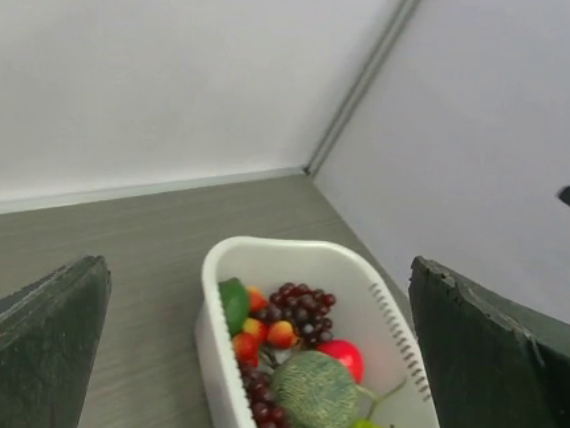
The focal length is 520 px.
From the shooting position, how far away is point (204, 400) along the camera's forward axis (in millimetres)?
701

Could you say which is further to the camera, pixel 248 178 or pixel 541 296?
pixel 248 178

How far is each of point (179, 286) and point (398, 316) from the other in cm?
33.4

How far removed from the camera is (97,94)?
757 mm

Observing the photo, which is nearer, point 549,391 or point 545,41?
point 549,391

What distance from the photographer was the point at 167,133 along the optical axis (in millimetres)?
903

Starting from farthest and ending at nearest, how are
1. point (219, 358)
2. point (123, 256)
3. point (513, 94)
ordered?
point (513, 94)
point (123, 256)
point (219, 358)

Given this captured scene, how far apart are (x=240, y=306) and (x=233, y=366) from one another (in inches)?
5.55

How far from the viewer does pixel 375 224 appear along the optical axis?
44.18 inches

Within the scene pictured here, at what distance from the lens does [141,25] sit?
0.71m

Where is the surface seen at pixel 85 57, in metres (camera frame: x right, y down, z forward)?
(-0.276, -0.216, 0.702)

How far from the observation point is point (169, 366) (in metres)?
0.71

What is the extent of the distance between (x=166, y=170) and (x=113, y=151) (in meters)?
0.13

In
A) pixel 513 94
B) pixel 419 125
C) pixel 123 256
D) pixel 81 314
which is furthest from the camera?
pixel 419 125

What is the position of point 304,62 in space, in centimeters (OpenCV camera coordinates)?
(3.5, -28.2, 96.5)

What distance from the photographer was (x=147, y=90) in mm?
806

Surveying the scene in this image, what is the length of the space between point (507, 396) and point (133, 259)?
30.51 inches

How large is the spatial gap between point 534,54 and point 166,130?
2.036 ft

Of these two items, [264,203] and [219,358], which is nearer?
[219,358]

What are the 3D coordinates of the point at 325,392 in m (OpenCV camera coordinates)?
(0.049, 0.217, 0.640)

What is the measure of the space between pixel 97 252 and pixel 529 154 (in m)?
0.71

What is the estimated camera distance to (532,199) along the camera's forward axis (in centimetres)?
87.5

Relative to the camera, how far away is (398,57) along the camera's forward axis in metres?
1.02
